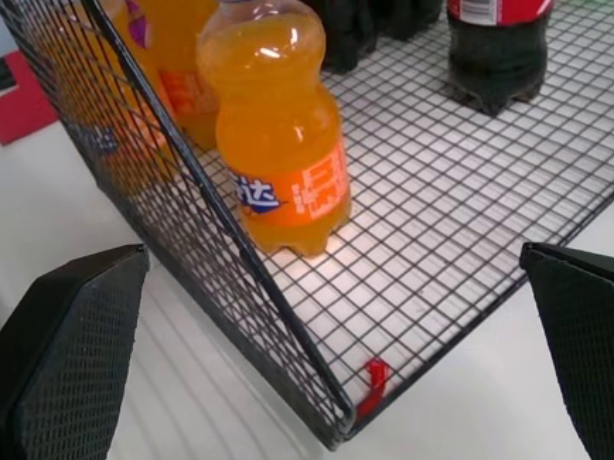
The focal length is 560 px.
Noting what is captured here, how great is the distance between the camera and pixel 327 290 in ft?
0.948

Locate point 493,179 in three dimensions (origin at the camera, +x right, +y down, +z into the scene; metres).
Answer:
(0.106, -0.029, 0.320)

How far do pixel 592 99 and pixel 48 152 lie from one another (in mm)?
383

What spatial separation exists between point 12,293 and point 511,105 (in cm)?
33.2

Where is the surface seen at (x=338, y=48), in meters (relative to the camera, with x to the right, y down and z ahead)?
(0.023, -0.129, 0.392)

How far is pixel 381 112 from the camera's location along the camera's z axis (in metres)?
0.378

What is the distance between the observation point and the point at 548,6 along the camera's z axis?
308 millimetres

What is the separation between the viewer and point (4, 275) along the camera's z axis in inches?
13.24

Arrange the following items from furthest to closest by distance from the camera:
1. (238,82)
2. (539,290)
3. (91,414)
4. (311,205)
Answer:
1. (311,205)
2. (238,82)
3. (539,290)
4. (91,414)

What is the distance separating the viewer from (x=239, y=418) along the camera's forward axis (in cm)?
24.8

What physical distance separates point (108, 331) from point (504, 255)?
23.6 centimetres

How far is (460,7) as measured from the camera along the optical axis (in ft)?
1.024

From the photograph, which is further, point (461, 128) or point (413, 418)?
point (461, 128)

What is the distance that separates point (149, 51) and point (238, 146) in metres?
0.104

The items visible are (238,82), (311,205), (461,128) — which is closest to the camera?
(238,82)

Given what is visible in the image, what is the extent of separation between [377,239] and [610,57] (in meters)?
0.219

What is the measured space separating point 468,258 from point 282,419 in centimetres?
12.2

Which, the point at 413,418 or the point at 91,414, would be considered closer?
the point at 91,414

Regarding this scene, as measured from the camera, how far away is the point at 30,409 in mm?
61

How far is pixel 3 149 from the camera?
1.417 feet

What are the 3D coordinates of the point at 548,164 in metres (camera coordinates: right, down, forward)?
(0.137, -0.037, 0.319)

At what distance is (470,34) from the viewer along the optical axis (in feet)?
1.050

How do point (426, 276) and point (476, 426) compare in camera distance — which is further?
point (426, 276)
